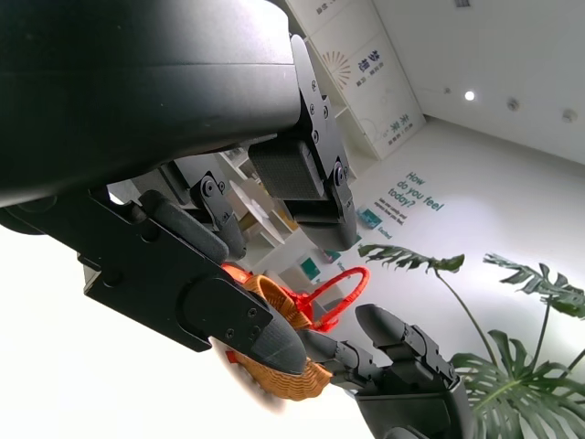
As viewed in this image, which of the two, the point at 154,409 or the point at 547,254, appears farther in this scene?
the point at 547,254

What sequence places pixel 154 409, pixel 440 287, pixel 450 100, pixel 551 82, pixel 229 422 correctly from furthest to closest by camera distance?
pixel 450 100, pixel 440 287, pixel 551 82, pixel 229 422, pixel 154 409

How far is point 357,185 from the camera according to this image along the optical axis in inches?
164.75

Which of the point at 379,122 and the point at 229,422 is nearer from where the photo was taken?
the point at 229,422

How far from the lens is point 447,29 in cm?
289.3

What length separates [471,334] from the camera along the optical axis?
2.581 meters

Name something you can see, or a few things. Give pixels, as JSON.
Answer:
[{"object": "basket", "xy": [289, 315]}]

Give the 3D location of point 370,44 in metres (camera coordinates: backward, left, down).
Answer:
(-3.617, -0.736, -1.758)

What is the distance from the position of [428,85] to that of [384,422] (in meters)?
3.933

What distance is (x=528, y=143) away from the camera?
3105 mm

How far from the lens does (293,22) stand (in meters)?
3.373

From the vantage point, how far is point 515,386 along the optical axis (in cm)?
146.0

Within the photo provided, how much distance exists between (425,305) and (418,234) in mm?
709

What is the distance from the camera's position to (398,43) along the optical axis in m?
3.572

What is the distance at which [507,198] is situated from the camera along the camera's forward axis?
9.953 ft

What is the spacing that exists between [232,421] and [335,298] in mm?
2773

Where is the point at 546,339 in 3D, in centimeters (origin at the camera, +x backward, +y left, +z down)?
(-225.9, -156.7, 75.8)

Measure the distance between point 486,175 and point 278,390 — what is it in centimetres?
335.4
